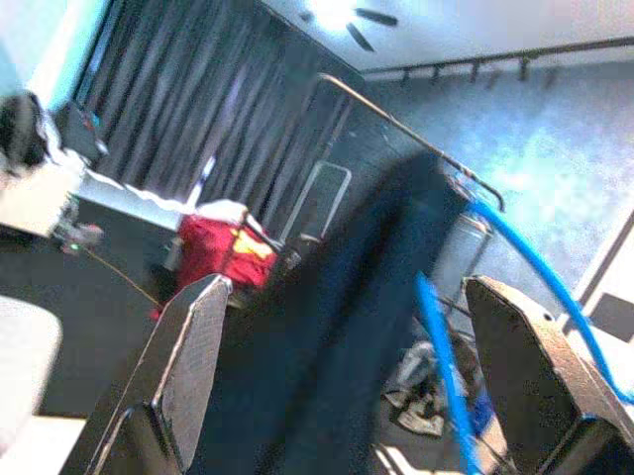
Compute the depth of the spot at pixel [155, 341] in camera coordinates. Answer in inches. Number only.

3.0

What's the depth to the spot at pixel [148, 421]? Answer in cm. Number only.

6.4

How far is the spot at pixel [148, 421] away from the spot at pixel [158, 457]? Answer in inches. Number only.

0.4

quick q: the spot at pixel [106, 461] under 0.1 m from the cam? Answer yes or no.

Yes

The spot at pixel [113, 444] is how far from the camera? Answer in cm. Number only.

6.1

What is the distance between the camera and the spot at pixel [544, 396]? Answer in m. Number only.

0.073

